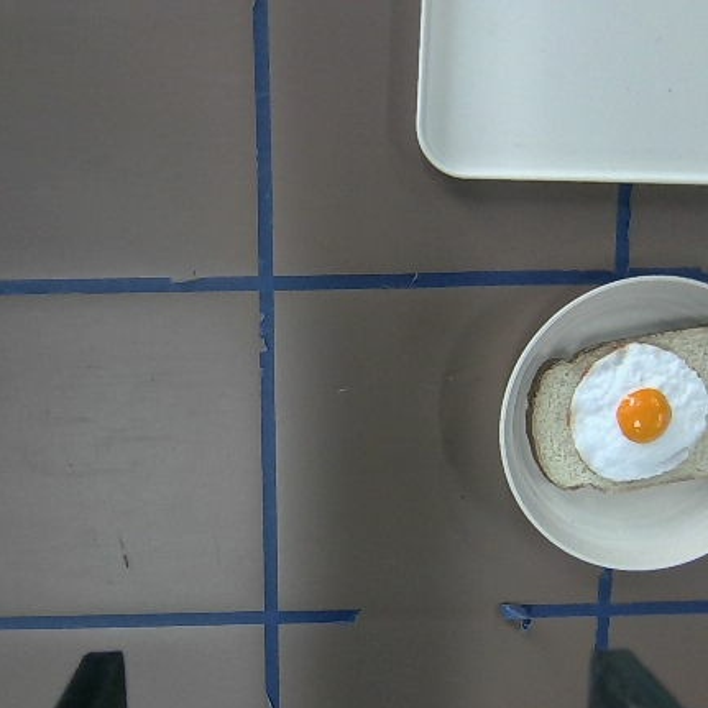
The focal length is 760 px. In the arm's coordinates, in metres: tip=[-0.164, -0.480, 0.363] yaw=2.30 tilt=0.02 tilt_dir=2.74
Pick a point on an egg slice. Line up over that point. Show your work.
Egg slice: pixel (639, 409)
Where the gripper would land: (303, 425)
Gap right in the picture ≈ 0.219 m
Gap up in the picture ≈ 0.008 m
Picture right, in the arm's axes = (cos(yaw), sin(yaw)) = (cos(2.30), sin(2.30)) = (-0.666, 0.746)
Picture up, in the arm's axes = (-sin(yaw), cos(yaw)) = (-0.746, -0.666)
Move = gap right · picture right + gap up · picture up = 0.219 · (-0.666, 0.746) + 0.008 · (-0.746, -0.666) = (-0.152, 0.158) m
Goal = tip + move = (-0.164, -0.480) + (-0.152, 0.158) = (-0.316, -0.322) m
Length of the move = √((-0.152)² + 0.158²) = 0.219 m
Lined up before moving (within 0.02 m)? 0.219 ≥ 0.02, so no
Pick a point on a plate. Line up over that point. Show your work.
Plate: pixel (661, 526)
Where the gripper would land: (303, 425)
Gap right in the picture ≈ 0.249 m
Gap up in the picture ≈ -0.077 m
Picture right, in the arm's axes = (cos(yaw), sin(yaw)) = (cos(2.30), sin(2.30)) = (-0.666, 0.746)
Picture up, in the arm's axes = (-sin(yaw), cos(yaw)) = (-0.746, -0.666)
Move = gap right · picture right + gap up · picture up = 0.249 · (-0.666, 0.746) + (-0.077) · (-0.746, -0.666) = (-0.108, 0.237) m
Goal = tip + move = (-0.164, -0.480) + (-0.108, 0.237) = (-0.272, -0.243) m
Length of the move = √((-0.108)² + 0.237²) = 0.260 m
Lined up before moving (within 0.02 m)? 0.260 ≥ 0.02, so no
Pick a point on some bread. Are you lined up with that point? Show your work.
Bread: pixel (702, 345)
Where the gripper would land: (303, 425)
Gap right in the picture ≈ 0.265 m
Gap up in the picture ≈ 0.049 m
Picture right, in the arm's axes = (cos(yaw), sin(yaw)) = (cos(2.30), sin(2.30)) = (-0.666, 0.746)
Picture up, in the arm's axes = (-sin(yaw), cos(yaw)) = (-0.746, -0.666)
Move = gap right · picture right + gap up · picture up = 0.265 · (-0.666, 0.746) + 0.049 · (-0.746, -0.666) = (-0.213, 0.165) m
Goal = tip + move = (-0.164, -0.480) + (-0.213, 0.165) = (-0.377, -0.315) m
Length of the move = √((-0.213)² + 0.165²) = 0.269 m
Lined up (within 0.02 m)? 0.269 ≥ 0.02, so no
